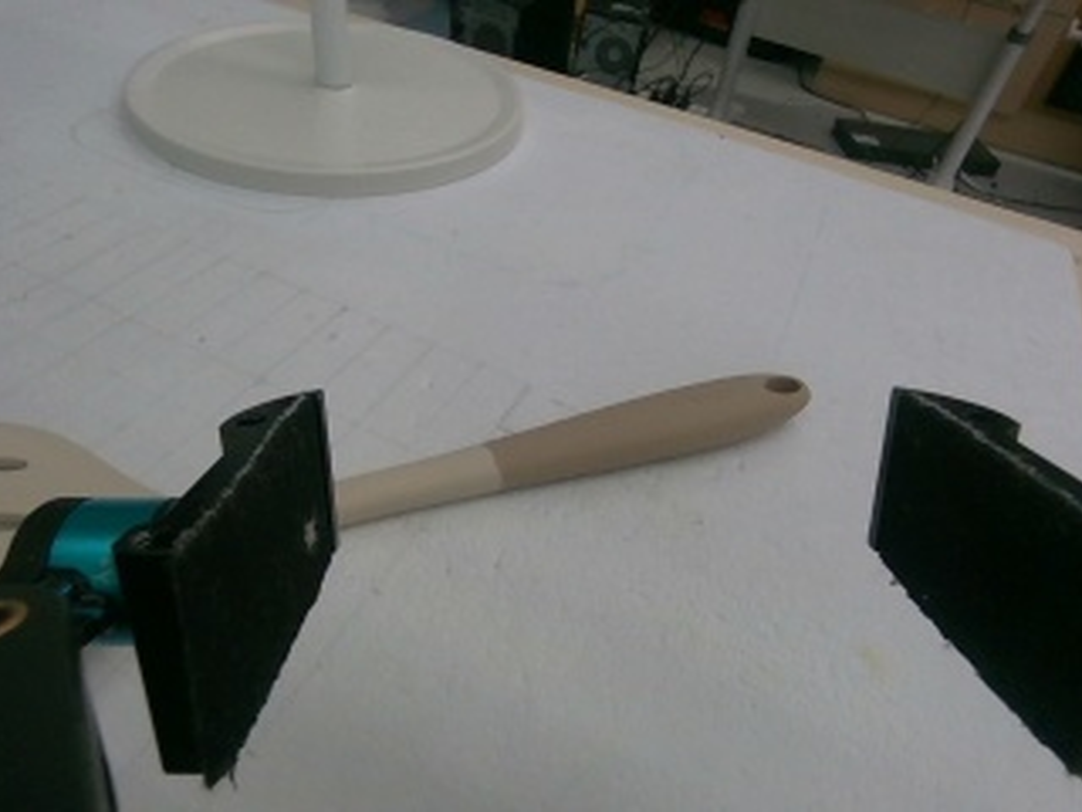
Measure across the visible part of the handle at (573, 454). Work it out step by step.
Physical span: about 1.8 cm
Edges: (565, 420), (579, 476)
Span in the image = sqrt((579 - 565)^2 + (476 - 420)^2) = 58 px
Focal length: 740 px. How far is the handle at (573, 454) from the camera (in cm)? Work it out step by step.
Depth = focal length * physical span / span in the image = 740 * 1.8 / 58 = 23.0 cm
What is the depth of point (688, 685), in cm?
18.4
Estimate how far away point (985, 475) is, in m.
0.08
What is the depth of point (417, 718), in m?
0.17
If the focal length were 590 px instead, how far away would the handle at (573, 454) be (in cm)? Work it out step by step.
Depth = focal length * physical span / span in the image = 590 * 1.8 / 58 = 18.3 cm
